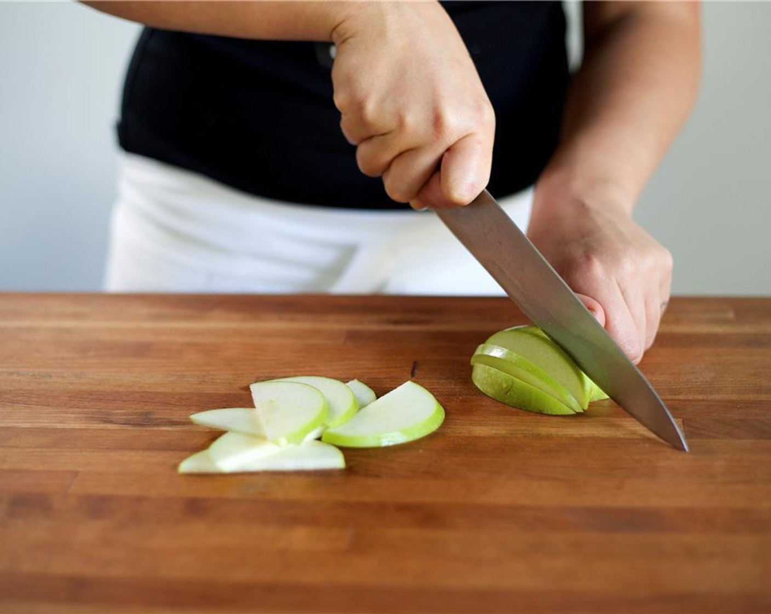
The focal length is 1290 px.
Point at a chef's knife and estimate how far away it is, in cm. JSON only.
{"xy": [557, 311], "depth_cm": 72.5}
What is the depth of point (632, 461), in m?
0.665
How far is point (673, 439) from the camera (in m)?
0.677
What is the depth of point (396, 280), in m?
0.986
